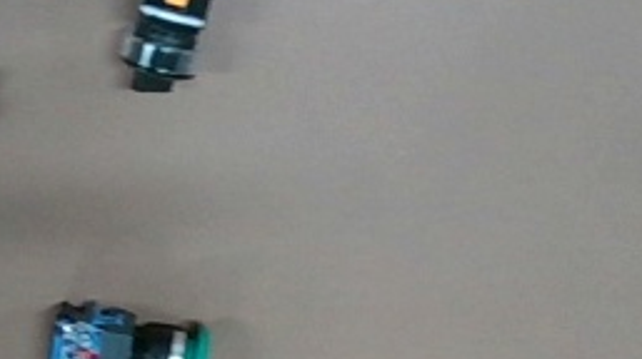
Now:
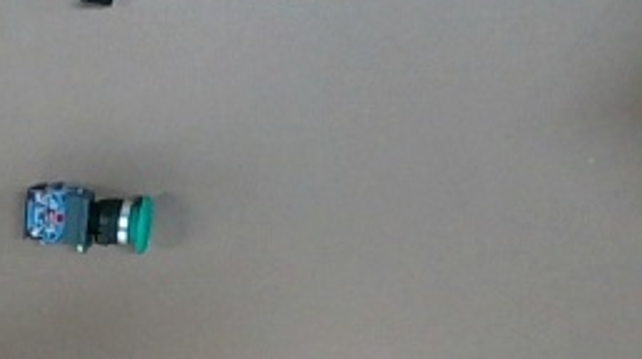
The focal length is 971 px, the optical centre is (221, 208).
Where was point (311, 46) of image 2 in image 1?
[423, 147]
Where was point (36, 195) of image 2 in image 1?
[63, 327]
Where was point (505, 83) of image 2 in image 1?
out of view
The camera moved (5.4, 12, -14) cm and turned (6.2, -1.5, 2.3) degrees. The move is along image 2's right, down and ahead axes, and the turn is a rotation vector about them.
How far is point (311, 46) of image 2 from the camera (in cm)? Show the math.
Same point in image 1: (423, 147)
Lens distortion: small
Without the rotation = (423, 147) rotated by (-6.2, 1.5, -2.3) degrees = (449, 244)
Disparity in y = 244 - 46 = 198 px
Pixels from centre = 244 - 208 = 36 px
Depth = (focal length * move down - pixels from centre * move ahead) / disparity = (971 * 12 - 36 * (-14)) / 198 = (11652 - (-504)) / 198 = 12156 / 198 = 61.4 cm
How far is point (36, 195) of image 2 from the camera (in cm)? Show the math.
Same point in image 1: (63, 327)
Lens distortion: small
Without the rotation = (63, 327) rotated by (-6.2, 1.5, -2.3) degrees = (93, 441)
Disparity in y = 441 - 195 = 246 px
Pixels from centre = 441 - 208 = 233 px
Depth = (focal length * move down - pixels from centre * move ahead) / disparity = (971 * 12 - 233 * (-14)) / 246 = (11652 - (-3262)) / 246 = 14914 / 246 = 60.6 cm
